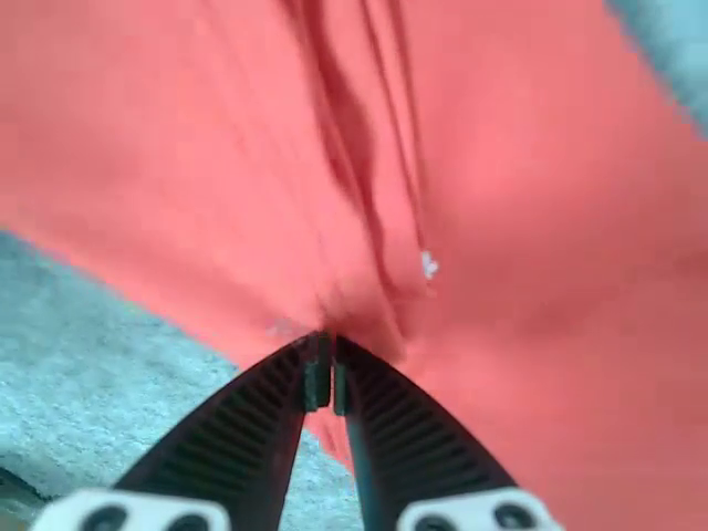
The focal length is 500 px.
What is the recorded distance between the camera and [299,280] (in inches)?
5.20

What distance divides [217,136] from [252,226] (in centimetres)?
2.4

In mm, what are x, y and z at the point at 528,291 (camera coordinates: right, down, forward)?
(42, 6, 127)

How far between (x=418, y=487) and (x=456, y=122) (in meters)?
0.07

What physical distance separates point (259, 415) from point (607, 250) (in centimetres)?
8.6

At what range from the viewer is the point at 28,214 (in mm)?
127

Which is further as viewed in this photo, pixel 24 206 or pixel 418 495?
pixel 24 206

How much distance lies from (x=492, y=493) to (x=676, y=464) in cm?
12.0

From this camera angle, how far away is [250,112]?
0.11 m

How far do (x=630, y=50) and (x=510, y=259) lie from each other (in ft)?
0.16

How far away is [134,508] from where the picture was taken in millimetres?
71

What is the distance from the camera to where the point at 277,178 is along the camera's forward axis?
116 millimetres

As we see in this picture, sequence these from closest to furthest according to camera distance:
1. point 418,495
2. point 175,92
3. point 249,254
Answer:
point 418,495 → point 175,92 → point 249,254

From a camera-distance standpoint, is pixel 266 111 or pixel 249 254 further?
pixel 249 254

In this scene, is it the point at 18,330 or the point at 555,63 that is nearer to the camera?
the point at 555,63

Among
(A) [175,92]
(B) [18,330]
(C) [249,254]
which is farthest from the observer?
(B) [18,330]

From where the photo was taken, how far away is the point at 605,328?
132 millimetres

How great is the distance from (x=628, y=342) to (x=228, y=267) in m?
0.11

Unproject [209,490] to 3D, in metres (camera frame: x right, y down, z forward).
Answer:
(-0.025, 0.036, 0.080)

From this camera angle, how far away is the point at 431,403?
103 millimetres

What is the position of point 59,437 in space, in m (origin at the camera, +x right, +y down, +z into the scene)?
(-0.127, 0.071, 0.208)

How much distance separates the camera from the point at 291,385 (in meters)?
0.11

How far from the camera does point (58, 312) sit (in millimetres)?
158
